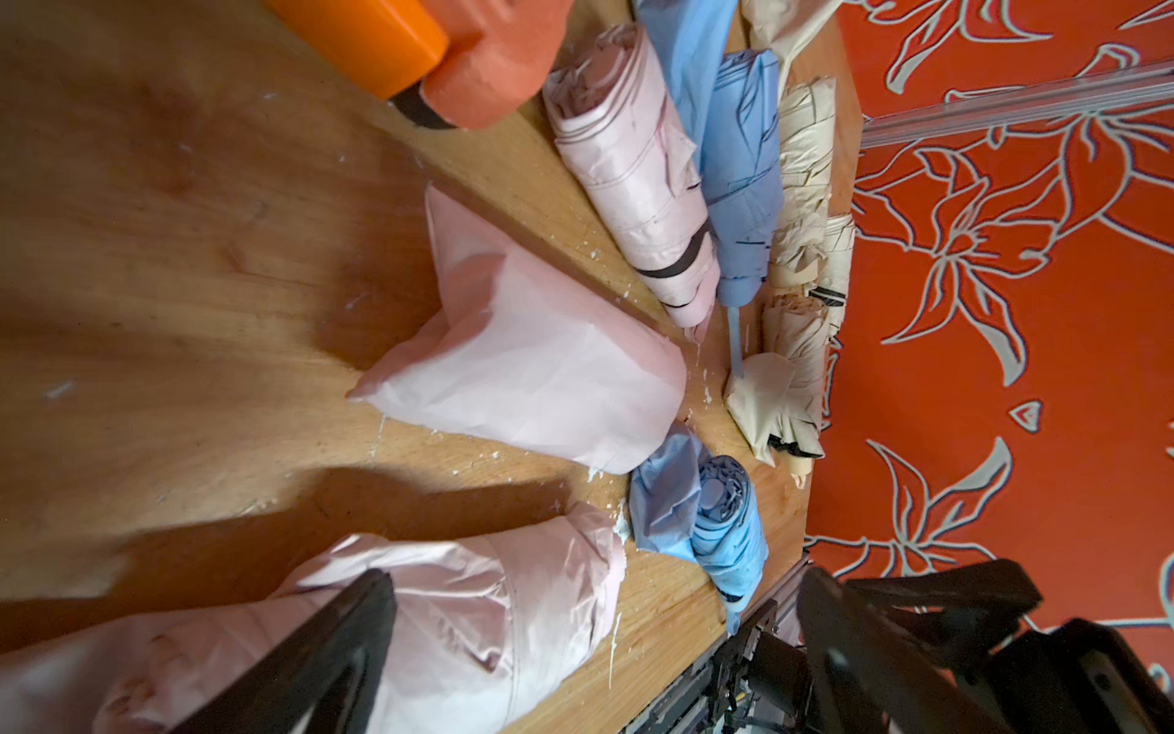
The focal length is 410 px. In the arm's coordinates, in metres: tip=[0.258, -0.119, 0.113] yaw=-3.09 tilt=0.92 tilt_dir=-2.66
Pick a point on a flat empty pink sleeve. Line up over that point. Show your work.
Flat empty pink sleeve: pixel (527, 369)
Spot straight below the gripper: (399, 474)
Error right in the image ≈ 0.026 m
Error up in the image ≈ 0.039 m
Image right, in the arm's axes = (cos(yaw), sin(yaw)) = (cos(-3.09), sin(-3.09)) = (-0.999, -0.052)
Image up, in the arm's axes = (-sin(yaw), cos(yaw)) = (0.052, -0.999)
Move = error right × image right + error up × image up = 0.026 × (-0.999, -0.052) + 0.039 × (0.052, -0.999) = (-0.024, -0.040) m
Goal = tip + move = (0.258, -0.119) + (-0.024, -0.040) = (0.234, -0.159) m
Length of the move = √((-0.024)² + (-0.040)²) = 0.047 m
Lined up to begin with (within 0.02 m)? 0.047 ≥ 0.02, so no
